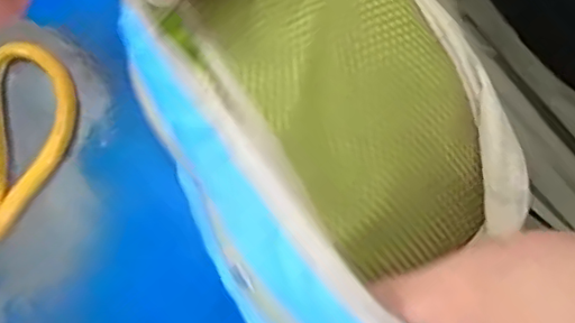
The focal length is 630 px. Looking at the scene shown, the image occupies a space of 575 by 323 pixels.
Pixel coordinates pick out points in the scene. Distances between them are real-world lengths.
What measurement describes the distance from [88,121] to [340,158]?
0.555ft

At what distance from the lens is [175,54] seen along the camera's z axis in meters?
0.269

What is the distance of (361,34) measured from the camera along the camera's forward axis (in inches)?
11.06

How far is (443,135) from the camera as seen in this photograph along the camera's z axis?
0.911ft

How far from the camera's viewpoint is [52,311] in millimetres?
344

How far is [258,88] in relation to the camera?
26.7cm

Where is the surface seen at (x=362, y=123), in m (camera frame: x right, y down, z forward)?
(0.033, -0.017, 0.269)

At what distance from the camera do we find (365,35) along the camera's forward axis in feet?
0.923

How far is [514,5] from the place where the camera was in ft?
1.206

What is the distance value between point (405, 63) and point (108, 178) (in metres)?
0.175

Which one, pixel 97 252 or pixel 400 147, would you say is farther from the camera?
pixel 97 252

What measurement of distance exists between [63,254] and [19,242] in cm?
2.4

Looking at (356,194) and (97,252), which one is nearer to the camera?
(356,194)

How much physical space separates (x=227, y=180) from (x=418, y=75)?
3.90 inches

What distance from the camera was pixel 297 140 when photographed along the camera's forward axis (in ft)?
0.856

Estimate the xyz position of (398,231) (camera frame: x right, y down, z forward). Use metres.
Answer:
(0.047, 0.028, 0.261)

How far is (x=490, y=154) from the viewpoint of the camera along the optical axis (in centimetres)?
28.2

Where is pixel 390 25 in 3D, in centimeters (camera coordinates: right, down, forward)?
(4.8, -6.3, 28.5)

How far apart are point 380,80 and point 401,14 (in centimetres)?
3.6

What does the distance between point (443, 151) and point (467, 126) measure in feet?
0.065
